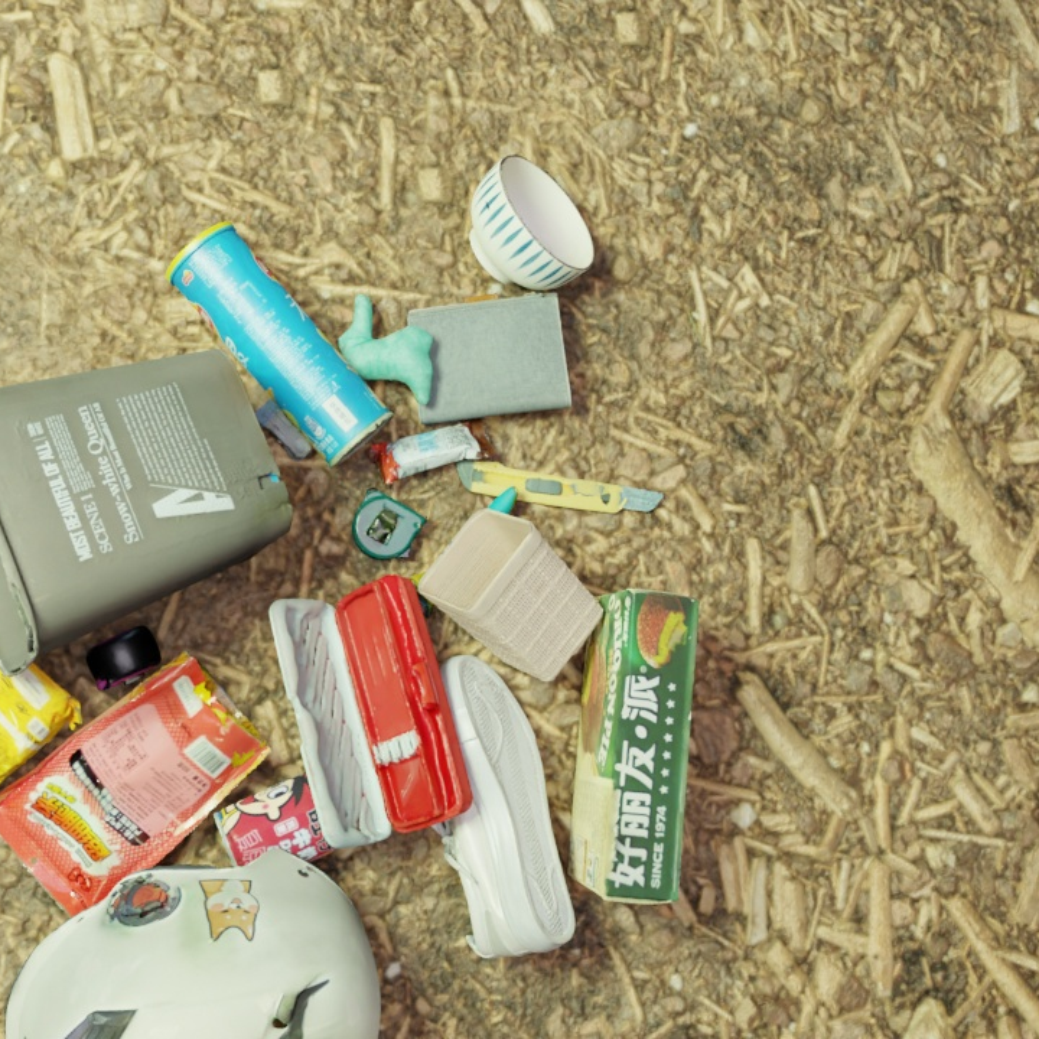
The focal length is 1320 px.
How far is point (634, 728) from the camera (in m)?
1.038
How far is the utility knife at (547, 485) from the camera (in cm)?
113.9
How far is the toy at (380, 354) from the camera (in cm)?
111.2
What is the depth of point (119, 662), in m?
1.035
